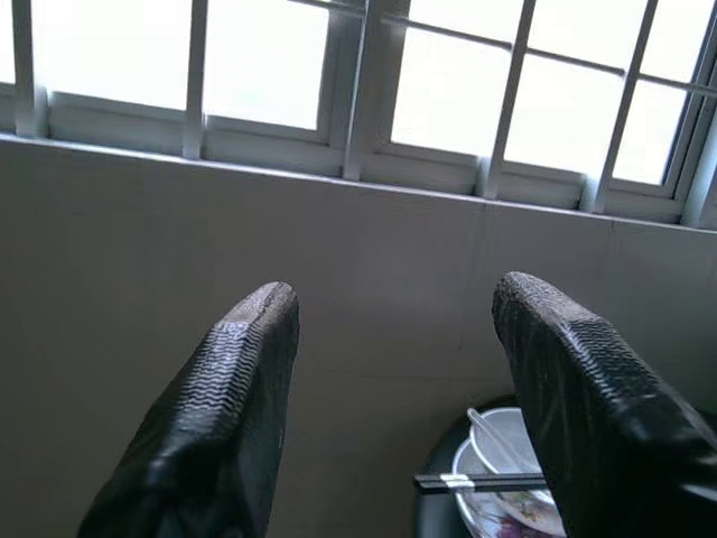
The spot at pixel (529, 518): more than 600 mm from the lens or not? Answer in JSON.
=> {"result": false}
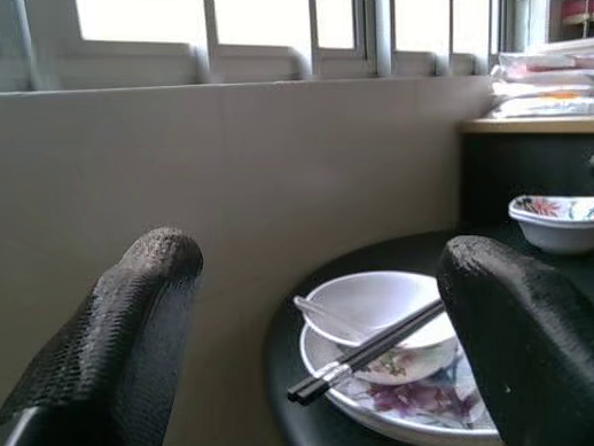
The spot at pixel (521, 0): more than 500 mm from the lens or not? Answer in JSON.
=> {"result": true}
